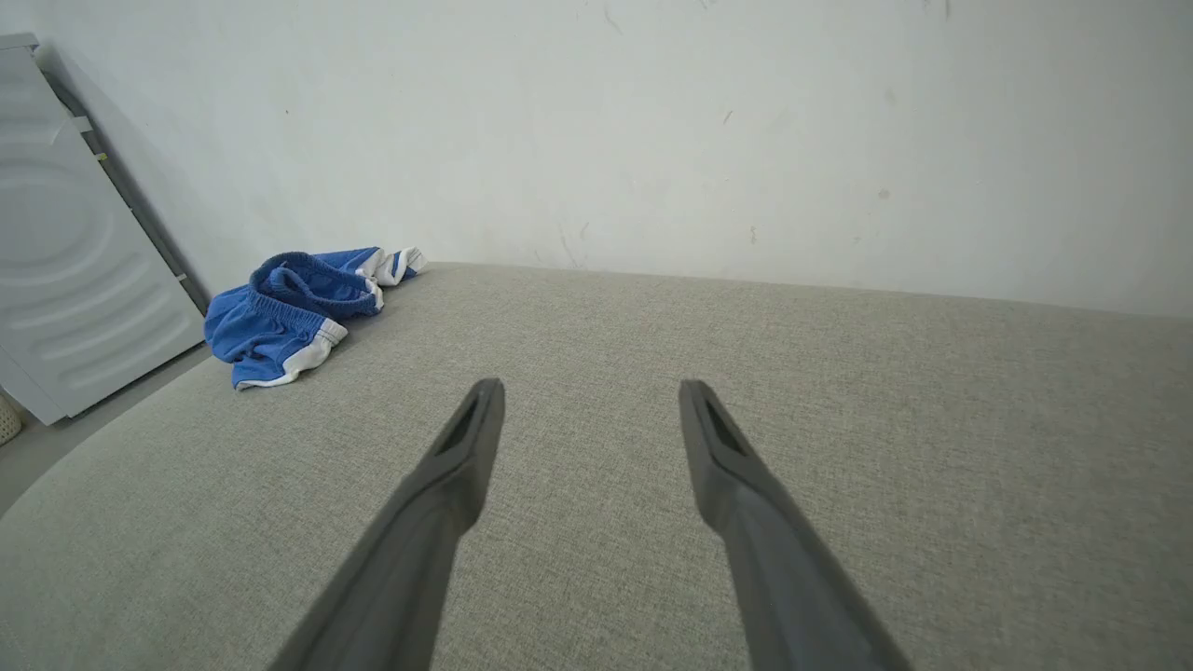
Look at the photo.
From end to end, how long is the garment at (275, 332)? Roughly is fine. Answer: 19 cm
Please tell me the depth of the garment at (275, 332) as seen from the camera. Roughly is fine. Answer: 39 cm
